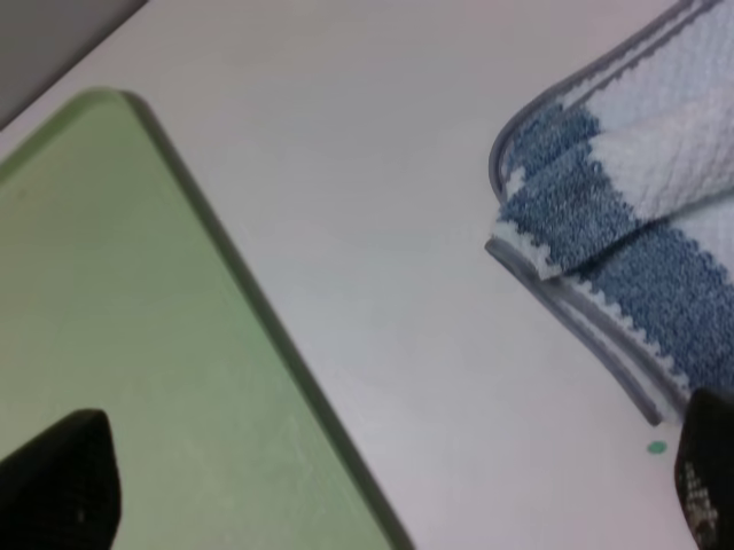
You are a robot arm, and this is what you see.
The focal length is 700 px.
Estimate the camera's range to point <388, 317>. Answer in mm. Use a full sentence.
Answer: From the viewpoint of this photo, point <388, 317> is 402 mm away.
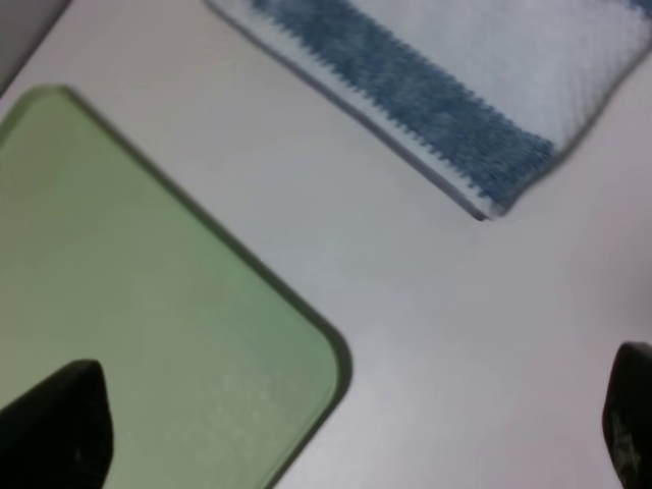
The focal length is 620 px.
Estimate the camera's range to point <619, 123>. Answer in mm. Use a full sentence.
Answer: From the viewpoint of this photo, point <619, 123> is 394 mm away.
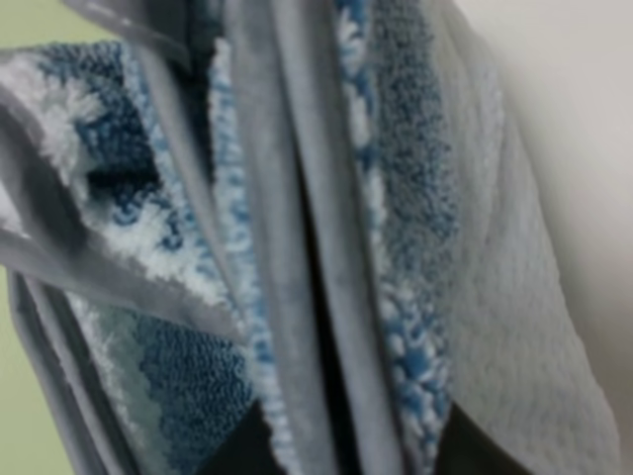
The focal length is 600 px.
Estimate the camera's range to point <566, 126>. Answer in mm. Use a full sentence.
Answer: From the viewpoint of this photo, point <566, 126> is 279 mm away.
